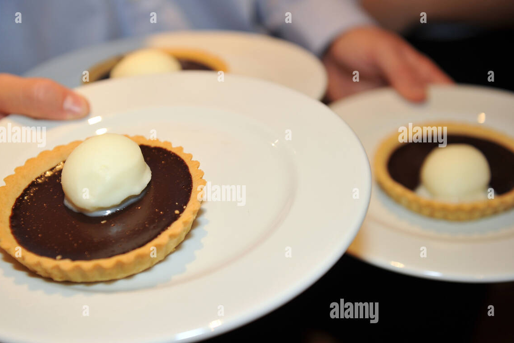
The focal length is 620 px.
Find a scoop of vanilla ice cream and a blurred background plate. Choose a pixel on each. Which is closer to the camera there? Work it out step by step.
Scoop of vanilla ice cream: at (104, 172), depth ≈ 31.8 cm
Blurred background plate: at (214, 42), depth ≈ 53.9 cm
Comparison: 31.8 < 53.9
Closer to the camera: scoop of vanilla ice cream
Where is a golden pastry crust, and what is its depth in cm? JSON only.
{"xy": [96, 264], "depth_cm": 29.2}
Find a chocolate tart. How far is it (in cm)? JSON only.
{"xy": [88, 236], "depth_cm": 31.5}
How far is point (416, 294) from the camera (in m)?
0.426
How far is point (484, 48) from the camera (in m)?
0.634
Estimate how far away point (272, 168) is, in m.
0.338
